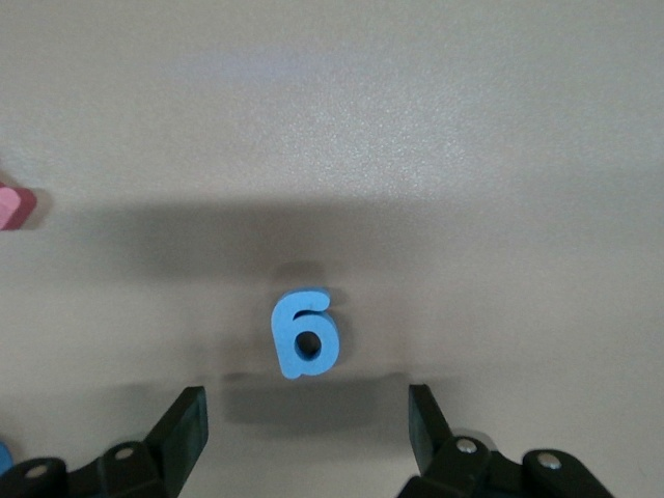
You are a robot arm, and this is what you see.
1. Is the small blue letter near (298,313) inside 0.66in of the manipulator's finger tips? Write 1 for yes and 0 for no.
0
